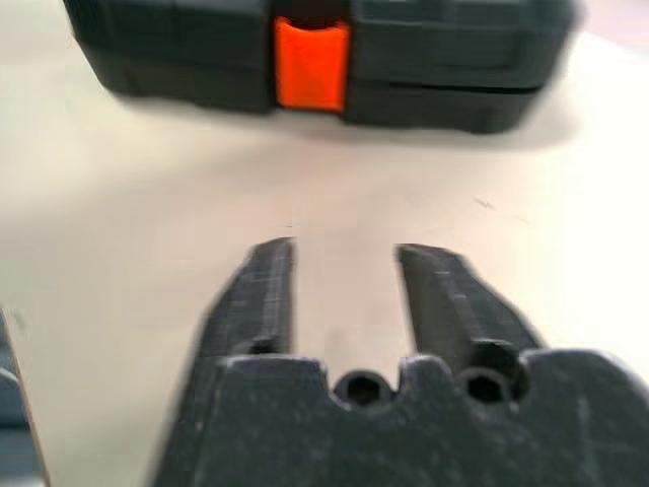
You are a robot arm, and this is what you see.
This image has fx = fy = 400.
* **Euclidean pixel [88, 88]–the latch at pixel [311, 63]:** 13cm
* **sensor-to-pixel [96, 93] distance:** 22cm
* **distance between pixel [536, 87] and pixel [591, 408]:** 18cm
* **pixel [536, 87] camera range:** 19cm
* **the latch at pixel [311, 63] or pixel [591, 408] farther away:** the latch at pixel [311, 63]
* **distant one of pixel [88, 88], pixel [552, 361]:** pixel [88, 88]
* **estimated depth of pixel [254, 174]:** 19cm
* **lens-to-pixel [518, 373] distance:** 6cm
